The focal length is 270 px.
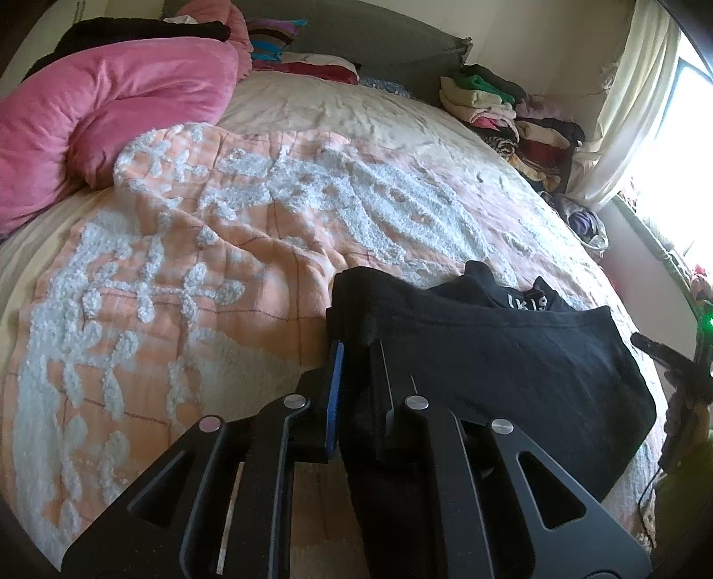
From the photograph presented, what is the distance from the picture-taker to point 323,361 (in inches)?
6.14

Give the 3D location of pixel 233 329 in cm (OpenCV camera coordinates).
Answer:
(-7.2, 2.7, 15.0)

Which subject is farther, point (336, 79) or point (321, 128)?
point (336, 79)

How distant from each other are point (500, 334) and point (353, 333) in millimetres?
124

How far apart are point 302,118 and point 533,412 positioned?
628mm

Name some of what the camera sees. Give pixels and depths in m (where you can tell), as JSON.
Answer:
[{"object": "pink duvet", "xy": [112, 112]}, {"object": "black garment", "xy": [490, 356], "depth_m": 0.171}]

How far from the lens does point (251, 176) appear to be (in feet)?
0.926

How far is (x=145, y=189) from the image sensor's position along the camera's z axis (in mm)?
188

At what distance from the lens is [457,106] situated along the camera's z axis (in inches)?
52.23

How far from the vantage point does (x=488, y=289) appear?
23.2cm

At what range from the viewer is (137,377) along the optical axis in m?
0.111

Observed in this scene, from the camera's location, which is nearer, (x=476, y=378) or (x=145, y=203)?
(x=476, y=378)

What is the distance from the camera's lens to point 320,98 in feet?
2.380

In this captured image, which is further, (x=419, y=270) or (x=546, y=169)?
(x=546, y=169)

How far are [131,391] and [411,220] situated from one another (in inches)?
11.98

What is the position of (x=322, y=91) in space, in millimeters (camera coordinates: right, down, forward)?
(-124, -716, 834)

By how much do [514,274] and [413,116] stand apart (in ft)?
2.818

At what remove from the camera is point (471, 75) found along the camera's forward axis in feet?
3.853
